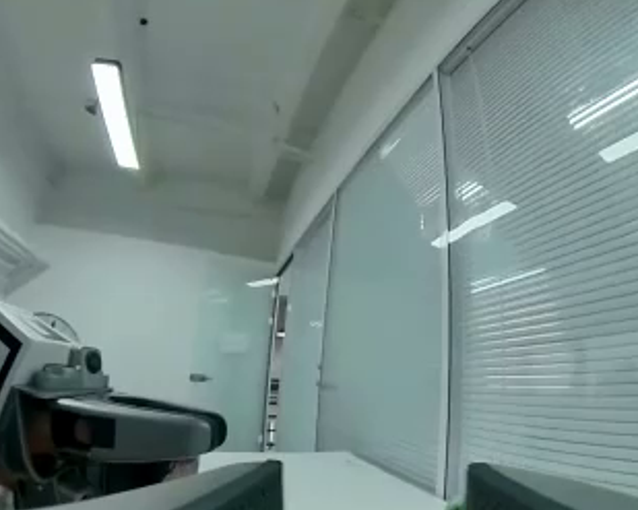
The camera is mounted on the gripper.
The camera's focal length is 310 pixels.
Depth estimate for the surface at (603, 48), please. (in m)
0.402 m.

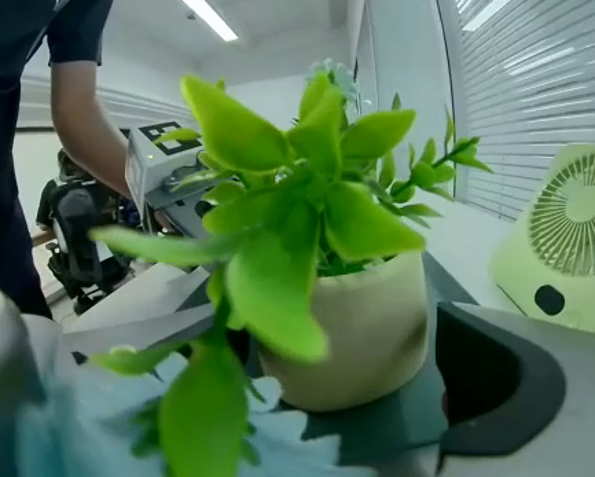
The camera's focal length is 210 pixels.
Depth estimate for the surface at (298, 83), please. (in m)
2.519 m.

